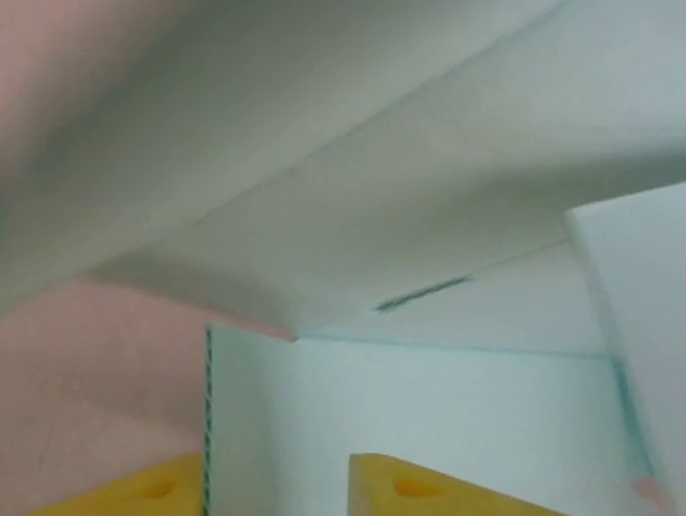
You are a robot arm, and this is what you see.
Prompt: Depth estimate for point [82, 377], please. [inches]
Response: Point [82, 377] has a depth from the camera of 5.2 inches.

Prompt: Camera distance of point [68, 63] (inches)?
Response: Point [68, 63] is at a depth of 5.7 inches.

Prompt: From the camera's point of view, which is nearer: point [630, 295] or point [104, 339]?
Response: Point [630, 295] and point [104, 339] differ in depth, and the closer of them is point [630, 295].

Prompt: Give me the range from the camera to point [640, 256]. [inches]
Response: The photo places point [640, 256] at a depth of 2.6 inches.

